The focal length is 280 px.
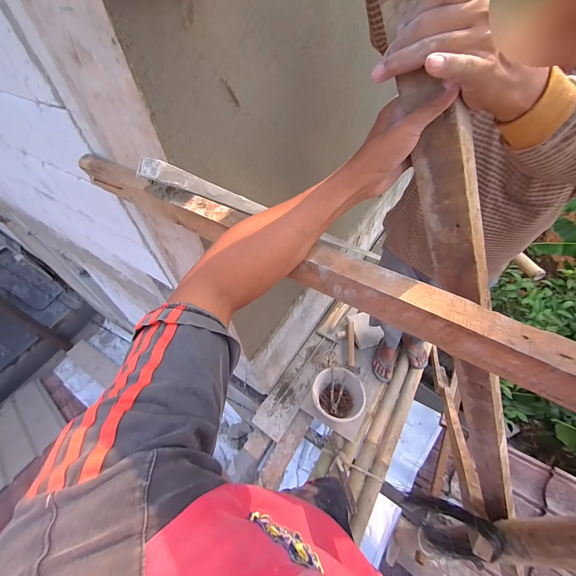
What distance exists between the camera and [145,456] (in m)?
0.181

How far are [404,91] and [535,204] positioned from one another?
541 millimetres

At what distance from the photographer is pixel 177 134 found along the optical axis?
47.7 centimetres

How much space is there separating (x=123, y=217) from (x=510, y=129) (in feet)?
2.958

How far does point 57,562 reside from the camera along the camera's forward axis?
0.142 meters

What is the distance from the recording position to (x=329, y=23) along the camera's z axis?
67.8 cm

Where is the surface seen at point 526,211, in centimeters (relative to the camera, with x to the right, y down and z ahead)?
(56.2, -18.1, 66.7)

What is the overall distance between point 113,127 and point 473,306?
0.641 metres

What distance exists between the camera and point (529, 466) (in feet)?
5.345

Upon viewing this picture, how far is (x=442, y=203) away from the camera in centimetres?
37.0

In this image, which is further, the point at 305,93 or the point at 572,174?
the point at 305,93

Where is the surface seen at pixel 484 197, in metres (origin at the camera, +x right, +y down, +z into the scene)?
(0.480, -0.220, 0.690)

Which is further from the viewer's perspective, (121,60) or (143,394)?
(121,60)

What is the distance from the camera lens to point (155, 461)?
0.599ft

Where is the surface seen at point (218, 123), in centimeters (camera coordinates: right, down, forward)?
(-13.4, -31.6, 54.1)

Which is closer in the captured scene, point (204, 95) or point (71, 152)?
point (204, 95)

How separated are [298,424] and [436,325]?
1335 mm

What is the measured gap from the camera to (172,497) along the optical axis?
179 millimetres

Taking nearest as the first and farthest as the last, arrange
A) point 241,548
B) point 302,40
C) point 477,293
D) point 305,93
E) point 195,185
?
point 241,548 → point 477,293 → point 195,185 → point 302,40 → point 305,93

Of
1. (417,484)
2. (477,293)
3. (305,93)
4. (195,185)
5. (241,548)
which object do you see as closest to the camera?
(241,548)

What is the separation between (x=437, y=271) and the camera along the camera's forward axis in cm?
43.6

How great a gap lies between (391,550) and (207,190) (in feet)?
6.494

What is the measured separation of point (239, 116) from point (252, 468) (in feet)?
7.206
